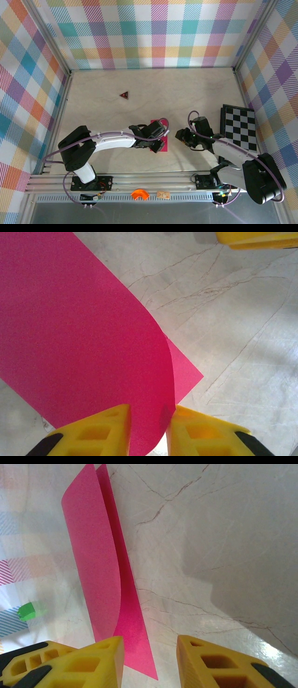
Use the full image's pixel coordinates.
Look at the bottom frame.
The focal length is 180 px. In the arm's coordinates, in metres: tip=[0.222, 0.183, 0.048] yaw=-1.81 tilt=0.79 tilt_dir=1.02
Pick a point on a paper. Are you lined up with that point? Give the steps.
Paper: at (93, 557)
Spot straight below the gripper: (191, 618)
Error right in the image ≈ -0.110 m
Error up in the image ≈ 0.032 m
Image right, in the arm's axes = (cos(yaw), sin(yaw)) = (cos(-1.81), sin(-1.81)) = (-0.237, -0.972)
Image up, in the arm's axes = (-sin(yaw), cos(yaw)) = (0.972, -0.237)
Move = error right * image right + error up * image up = -0.110 * (-0.237, -0.972) + 0.032 * (0.972, -0.237) = (0.057, 0.099) m
New position = tip + move = (0.222, 0.183) + (0.057, 0.099) = (0.279, 0.282) m
Length of the move = sqrt(0.057^2 + 0.099^2) = 0.114 m
Lined up (within 0.02 m)? 0.114 >= 0.02, so no
